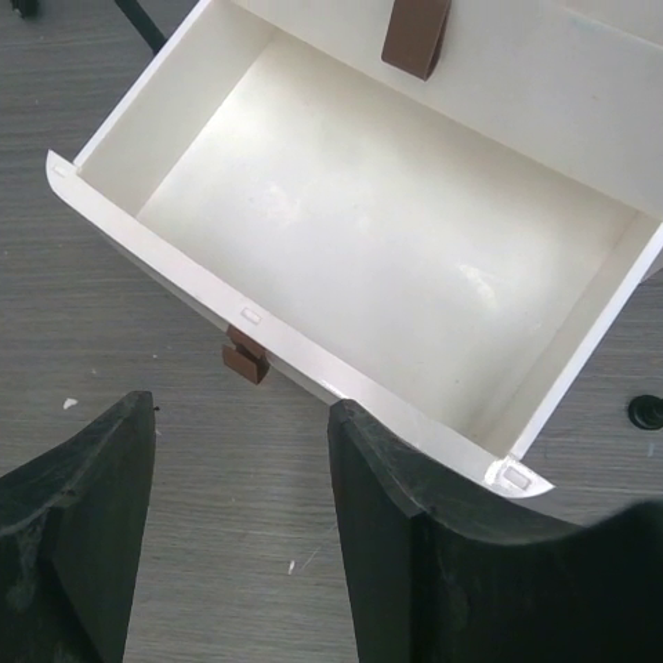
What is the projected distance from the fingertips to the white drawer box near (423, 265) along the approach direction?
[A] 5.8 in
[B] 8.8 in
A
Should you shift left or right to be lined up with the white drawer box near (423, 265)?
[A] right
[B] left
A
